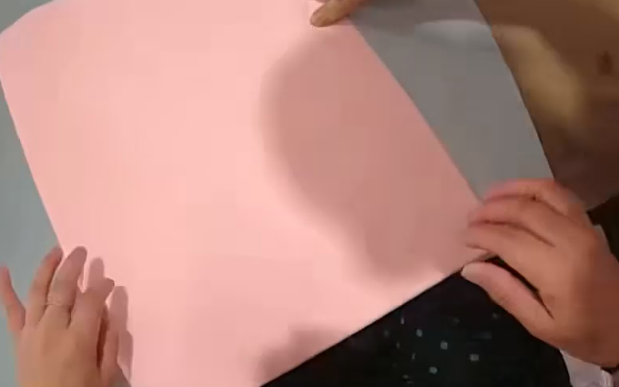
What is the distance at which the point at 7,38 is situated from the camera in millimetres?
485

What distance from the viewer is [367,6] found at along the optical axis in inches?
17.59

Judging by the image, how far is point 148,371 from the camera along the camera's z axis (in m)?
0.397

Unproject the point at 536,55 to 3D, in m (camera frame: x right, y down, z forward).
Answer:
(0.204, -0.132, 0.403)

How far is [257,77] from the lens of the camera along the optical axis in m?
0.436

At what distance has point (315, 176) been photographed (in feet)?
1.339

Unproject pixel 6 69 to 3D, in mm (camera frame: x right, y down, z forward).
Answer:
(-342, -155, 474)

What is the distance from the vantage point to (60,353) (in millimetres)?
313

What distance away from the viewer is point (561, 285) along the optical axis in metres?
0.247

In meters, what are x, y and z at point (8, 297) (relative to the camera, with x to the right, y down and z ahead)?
(-0.242, 0.074, 0.334)

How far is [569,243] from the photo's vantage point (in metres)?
0.256

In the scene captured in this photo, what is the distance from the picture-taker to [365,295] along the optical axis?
0.386m
